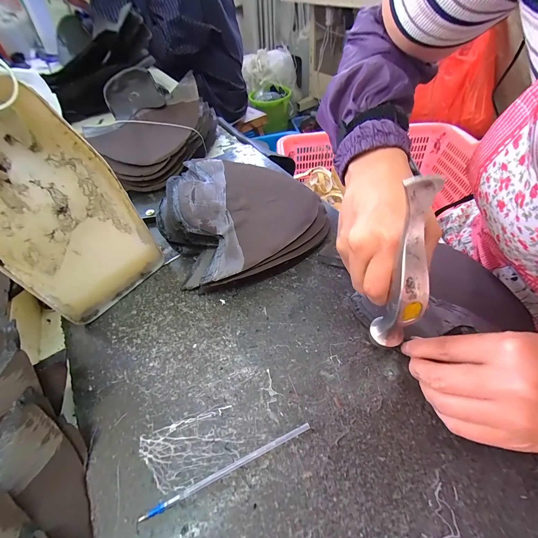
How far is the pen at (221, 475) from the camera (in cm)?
19.1
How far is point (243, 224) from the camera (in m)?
0.306
